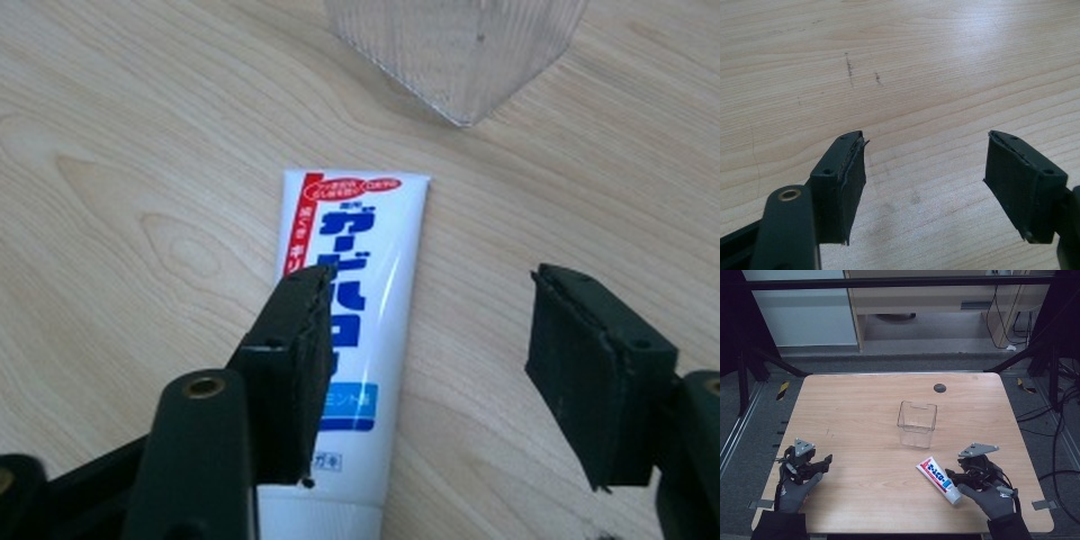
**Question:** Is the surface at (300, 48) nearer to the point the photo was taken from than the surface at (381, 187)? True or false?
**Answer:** False.

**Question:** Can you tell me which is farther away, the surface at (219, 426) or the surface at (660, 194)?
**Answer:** The surface at (660, 194).

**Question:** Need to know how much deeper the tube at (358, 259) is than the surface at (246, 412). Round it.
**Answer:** 12 centimeters.

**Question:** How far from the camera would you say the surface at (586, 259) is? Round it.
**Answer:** 19 centimeters.

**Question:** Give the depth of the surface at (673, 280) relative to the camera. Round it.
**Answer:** 18 centimeters.

